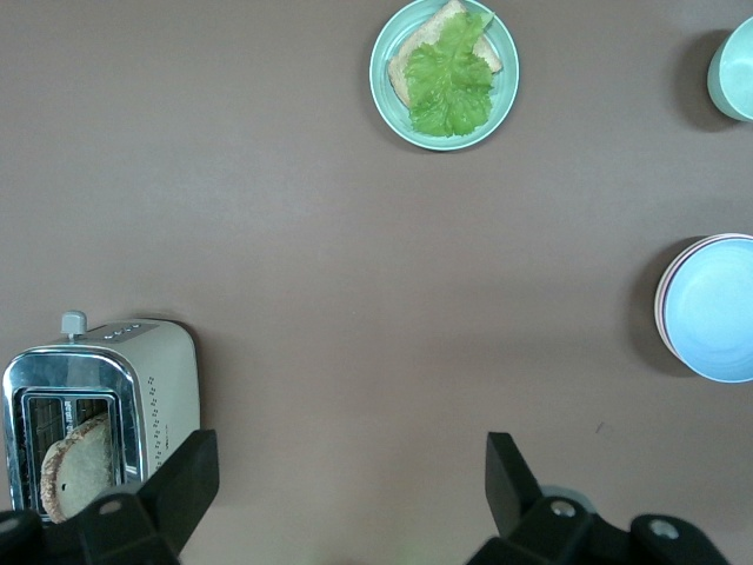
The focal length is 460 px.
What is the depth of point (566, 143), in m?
0.64
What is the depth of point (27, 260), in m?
0.65
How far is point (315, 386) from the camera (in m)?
0.68
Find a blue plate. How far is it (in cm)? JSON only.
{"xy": [710, 293], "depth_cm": 65.9}
